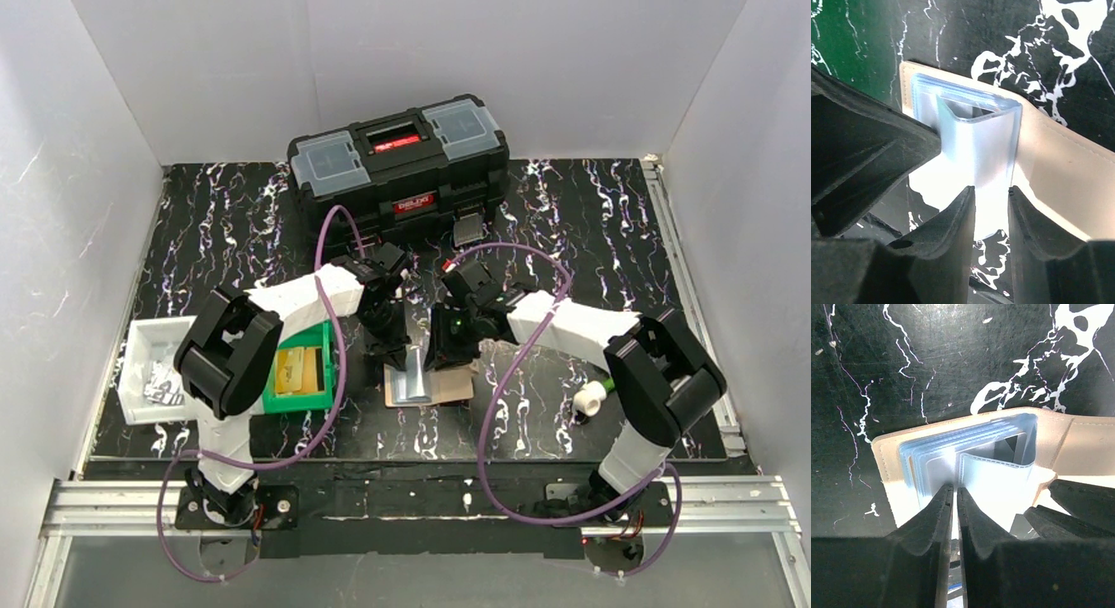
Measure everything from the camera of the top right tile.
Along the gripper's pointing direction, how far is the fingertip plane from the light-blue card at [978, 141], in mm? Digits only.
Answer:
19
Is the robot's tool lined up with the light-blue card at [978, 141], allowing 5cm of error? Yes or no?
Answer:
Yes.
